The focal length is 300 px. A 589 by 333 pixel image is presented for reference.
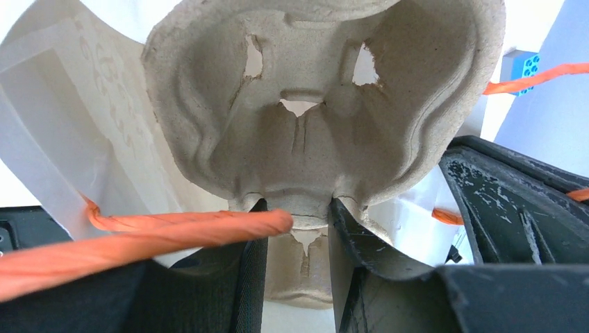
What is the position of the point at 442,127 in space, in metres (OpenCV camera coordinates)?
(0.053, -0.014, 0.110)

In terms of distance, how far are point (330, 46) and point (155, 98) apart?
75 millimetres

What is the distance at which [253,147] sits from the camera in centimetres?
14.4

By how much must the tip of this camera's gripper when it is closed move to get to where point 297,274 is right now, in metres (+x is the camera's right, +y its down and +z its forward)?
(-0.001, 0.039, 0.014)

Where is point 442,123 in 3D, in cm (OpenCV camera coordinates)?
(5.2, -1.6, 10.9)

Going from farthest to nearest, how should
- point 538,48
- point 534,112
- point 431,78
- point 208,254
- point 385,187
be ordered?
point 534,112
point 538,48
point 385,187
point 431,78
point 208,254

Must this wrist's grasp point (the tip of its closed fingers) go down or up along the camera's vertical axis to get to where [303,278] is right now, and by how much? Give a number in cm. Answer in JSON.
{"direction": "down", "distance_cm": 4.2}

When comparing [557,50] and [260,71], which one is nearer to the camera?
[260,71]

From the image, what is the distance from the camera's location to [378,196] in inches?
5.21

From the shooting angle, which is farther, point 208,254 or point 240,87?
point 240,87

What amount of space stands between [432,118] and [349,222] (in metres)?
0.048

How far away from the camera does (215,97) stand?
12.2cm

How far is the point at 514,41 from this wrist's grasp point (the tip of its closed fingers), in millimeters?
550

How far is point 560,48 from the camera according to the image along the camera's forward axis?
55.2 cm

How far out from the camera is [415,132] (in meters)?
0.115

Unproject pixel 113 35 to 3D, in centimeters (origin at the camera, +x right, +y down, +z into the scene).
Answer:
(-17.5, -12.4, 28.0)

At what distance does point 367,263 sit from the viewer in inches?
2.81

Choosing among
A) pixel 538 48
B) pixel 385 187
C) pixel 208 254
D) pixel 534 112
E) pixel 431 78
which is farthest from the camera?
pixel 534 112

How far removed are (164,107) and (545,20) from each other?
652 millimetres

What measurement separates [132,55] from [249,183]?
0.230 metres

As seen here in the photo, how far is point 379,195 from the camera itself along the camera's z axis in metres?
0.132

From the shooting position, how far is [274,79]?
14.2cm

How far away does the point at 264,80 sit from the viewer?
0.142m

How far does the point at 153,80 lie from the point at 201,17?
0.091ft

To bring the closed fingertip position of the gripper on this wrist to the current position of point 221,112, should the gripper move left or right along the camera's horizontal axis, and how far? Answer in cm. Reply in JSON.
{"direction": "left", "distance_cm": 3.3}

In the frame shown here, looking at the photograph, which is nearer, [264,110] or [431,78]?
[431,78]

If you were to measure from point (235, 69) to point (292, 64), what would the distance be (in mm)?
26
